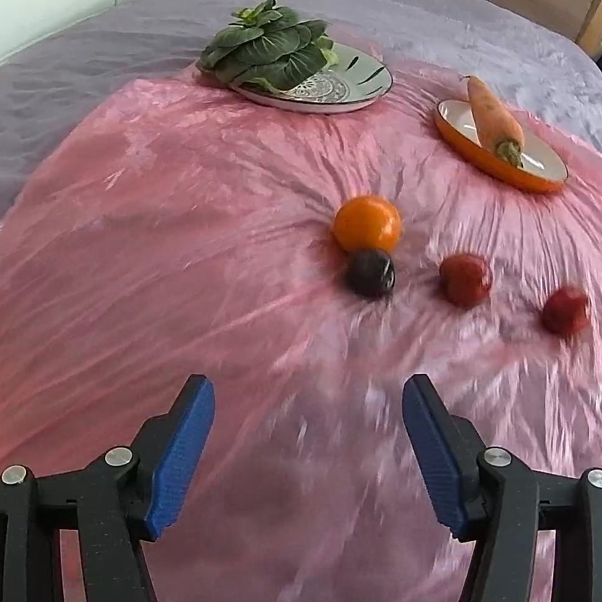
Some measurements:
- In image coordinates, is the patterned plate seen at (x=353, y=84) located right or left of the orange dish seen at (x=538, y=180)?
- Left.
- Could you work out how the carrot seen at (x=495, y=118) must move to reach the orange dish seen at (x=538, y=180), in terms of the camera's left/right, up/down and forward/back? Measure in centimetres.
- Right 3.2 cm, down 6.9 cm, back 1.8 cm.
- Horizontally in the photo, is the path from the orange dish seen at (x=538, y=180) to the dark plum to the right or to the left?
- Left.
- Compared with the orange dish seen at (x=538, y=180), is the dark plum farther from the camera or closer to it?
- Closer.
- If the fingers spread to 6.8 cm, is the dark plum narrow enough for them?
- Yes.
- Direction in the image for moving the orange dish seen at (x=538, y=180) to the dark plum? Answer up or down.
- Down.
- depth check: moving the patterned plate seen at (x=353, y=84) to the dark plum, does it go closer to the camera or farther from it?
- Closer.
